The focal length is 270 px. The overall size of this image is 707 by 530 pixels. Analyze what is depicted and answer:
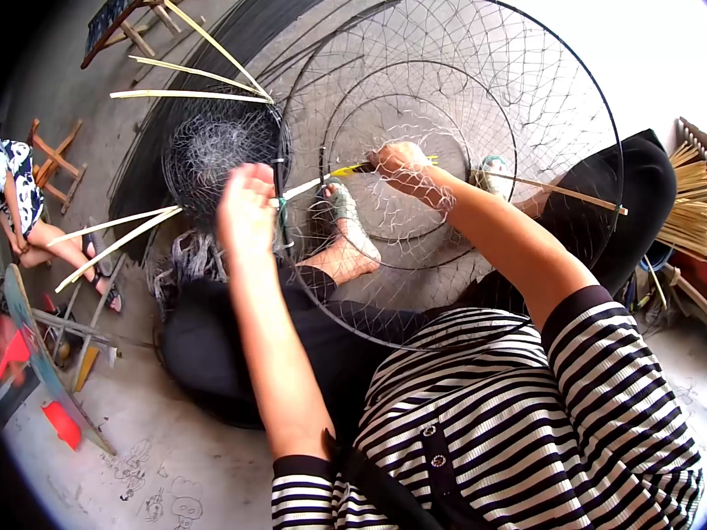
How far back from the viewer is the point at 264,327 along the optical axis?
0.290 metres

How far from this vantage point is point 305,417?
0.284 m

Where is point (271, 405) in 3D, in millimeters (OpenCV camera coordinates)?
(-98, 161, 277)

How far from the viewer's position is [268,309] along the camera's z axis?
0.975 ft

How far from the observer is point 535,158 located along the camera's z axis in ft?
1.012

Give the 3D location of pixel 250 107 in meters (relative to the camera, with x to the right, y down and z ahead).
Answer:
(-0.233, -0.338, 0.492)

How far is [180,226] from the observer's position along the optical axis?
2.122 ft

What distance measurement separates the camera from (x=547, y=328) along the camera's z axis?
0.183m

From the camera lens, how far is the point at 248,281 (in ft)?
0.980

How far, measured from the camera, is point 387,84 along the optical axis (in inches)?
20.35

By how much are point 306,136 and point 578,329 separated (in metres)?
0.620

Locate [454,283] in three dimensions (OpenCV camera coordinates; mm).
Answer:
(228, 41, 584)

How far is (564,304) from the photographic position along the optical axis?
0.167m
